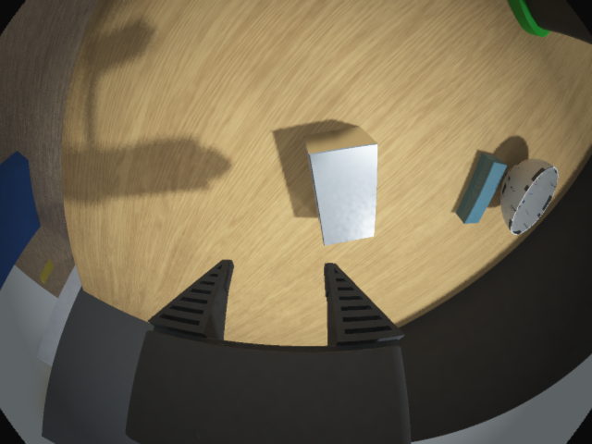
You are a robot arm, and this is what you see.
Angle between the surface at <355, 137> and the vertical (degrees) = 0
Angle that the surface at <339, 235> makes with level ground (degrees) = 0
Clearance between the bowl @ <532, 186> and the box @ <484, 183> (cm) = 2.0
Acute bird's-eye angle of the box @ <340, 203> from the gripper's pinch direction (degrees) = 78
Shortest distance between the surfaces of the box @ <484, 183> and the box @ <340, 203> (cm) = 15.0
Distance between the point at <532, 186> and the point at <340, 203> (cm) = 34.4
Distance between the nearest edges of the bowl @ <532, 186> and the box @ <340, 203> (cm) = 20.3
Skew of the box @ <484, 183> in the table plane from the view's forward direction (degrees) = 4
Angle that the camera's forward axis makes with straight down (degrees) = 41
